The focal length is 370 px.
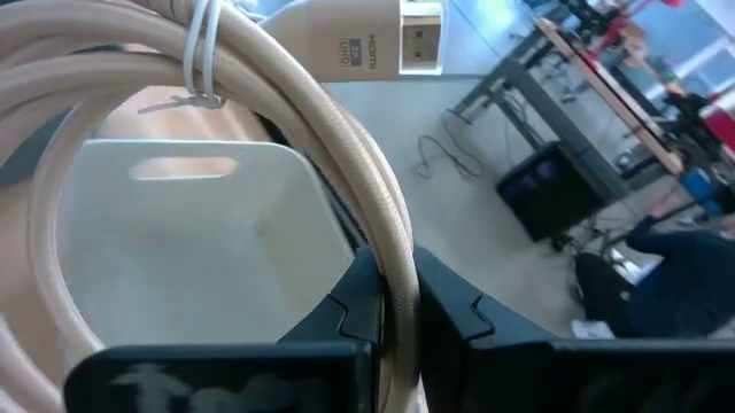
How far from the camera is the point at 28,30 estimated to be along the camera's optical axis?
0.259 feet

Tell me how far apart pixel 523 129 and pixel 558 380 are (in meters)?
2.78

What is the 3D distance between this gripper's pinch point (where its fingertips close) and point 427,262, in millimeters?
14

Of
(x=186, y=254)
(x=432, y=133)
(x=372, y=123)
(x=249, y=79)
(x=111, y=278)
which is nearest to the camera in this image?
(x=249, y=79)

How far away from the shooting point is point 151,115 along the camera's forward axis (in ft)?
0.99

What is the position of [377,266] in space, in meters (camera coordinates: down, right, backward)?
(0.015, 0.003, -0.092)

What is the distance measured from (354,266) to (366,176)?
25 millimetres

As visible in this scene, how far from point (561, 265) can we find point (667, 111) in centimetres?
127.3

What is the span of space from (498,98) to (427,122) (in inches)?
26.10

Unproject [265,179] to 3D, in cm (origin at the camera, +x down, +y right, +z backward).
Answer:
(-1.8, -6.8, -25.8)

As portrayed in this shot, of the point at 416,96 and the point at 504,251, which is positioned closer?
the point at 504,251

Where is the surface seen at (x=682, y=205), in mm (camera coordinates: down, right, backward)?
(-2, 2247, -2611)

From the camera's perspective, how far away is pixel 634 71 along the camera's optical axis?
99.03 inches

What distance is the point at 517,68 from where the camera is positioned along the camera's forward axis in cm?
253.5

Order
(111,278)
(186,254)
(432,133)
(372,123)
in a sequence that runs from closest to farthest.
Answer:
(111,278) → (186,254) → (372,123) → (432,133)

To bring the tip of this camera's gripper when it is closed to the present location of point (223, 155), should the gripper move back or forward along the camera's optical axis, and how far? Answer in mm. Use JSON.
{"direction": "forward", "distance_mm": 120}

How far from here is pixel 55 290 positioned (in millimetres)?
121

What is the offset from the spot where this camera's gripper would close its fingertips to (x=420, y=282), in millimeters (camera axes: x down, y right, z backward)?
(0, 3, 21)

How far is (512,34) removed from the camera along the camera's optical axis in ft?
11.29

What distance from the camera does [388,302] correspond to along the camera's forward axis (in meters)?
0.08

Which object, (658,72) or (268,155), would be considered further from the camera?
(658,72)

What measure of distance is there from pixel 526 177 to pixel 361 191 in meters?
2.37

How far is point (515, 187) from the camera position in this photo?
2.29m

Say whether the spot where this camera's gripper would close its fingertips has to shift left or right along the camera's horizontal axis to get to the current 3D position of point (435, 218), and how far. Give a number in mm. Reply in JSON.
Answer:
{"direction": "right", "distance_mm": 341}

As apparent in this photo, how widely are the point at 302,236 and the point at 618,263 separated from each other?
9.350 ft

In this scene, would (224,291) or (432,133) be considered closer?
(224,291)

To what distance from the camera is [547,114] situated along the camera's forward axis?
2407mm
